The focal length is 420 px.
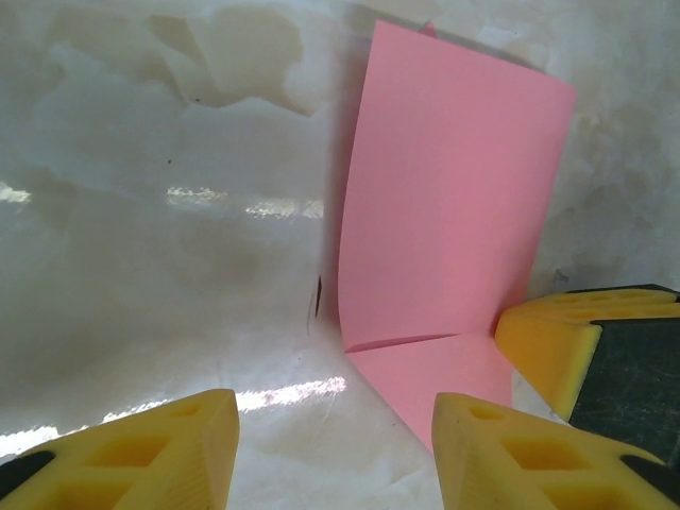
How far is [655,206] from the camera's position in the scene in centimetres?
21.9

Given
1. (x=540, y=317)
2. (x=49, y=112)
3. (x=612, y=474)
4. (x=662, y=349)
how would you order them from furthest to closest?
1. (x=540, y=317)
2. (x=662, y=349)
3. (x=49, y=112)
4. (x=612, y=474)

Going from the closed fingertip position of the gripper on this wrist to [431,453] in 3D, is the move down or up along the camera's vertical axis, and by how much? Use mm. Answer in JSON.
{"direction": "down", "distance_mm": 45}

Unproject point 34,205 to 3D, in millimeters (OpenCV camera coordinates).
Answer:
(-69, -12, 96)

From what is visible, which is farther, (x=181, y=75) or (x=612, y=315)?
(x=612, y=315)

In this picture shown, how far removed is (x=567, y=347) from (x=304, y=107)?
0.110 meters

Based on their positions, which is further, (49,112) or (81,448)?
(49,112)

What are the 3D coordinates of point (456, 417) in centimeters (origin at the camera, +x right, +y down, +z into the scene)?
(2.3, 3.0, 7.8)

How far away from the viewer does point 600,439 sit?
6.9 cm

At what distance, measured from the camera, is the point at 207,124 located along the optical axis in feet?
0.361

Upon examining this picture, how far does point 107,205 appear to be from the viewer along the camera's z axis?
0.102 m

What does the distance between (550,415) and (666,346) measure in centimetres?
9.9

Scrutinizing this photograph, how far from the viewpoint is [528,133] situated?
166 mm

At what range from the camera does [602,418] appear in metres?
0.130

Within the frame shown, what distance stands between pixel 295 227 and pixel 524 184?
10.1 cm

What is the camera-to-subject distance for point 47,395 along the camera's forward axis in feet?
0.339

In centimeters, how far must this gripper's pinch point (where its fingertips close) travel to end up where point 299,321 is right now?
4.2

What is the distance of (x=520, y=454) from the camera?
71mm

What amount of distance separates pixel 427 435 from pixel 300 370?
0.067 metres

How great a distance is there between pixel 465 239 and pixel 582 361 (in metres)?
0.057

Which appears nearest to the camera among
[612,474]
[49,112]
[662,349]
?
[612,474]

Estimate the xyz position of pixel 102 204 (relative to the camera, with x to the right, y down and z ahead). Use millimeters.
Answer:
(-57, -13, 102)

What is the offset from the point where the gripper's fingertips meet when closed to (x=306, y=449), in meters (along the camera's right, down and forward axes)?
(-0.010, 0.031, 0.047)

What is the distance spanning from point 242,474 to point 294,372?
1.42 inches

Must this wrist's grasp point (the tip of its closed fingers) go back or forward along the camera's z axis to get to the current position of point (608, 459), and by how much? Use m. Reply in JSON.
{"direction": "back", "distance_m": 0.031}

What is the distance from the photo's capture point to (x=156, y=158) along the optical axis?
106 mm

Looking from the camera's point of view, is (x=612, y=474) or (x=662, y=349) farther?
(x=662, y=349)
